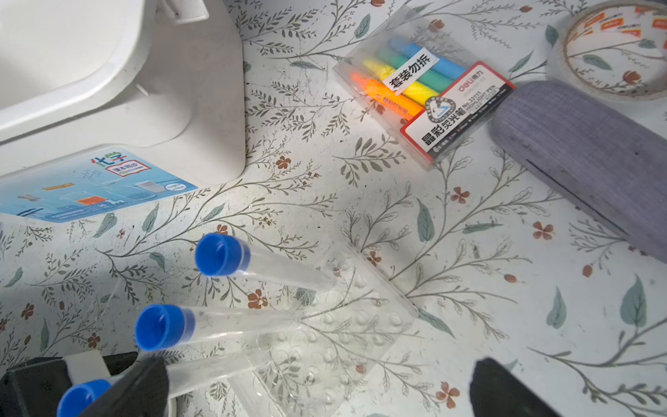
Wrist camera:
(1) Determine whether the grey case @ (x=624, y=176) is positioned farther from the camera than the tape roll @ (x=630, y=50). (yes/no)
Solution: no
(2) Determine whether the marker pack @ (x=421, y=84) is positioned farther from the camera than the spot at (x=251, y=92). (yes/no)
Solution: no
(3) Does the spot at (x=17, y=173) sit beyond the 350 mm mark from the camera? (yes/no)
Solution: no
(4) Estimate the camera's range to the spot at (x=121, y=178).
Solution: 26 cm
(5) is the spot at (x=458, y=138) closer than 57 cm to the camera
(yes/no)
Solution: yes
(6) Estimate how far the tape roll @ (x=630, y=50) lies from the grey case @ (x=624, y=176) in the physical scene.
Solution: 13 cm
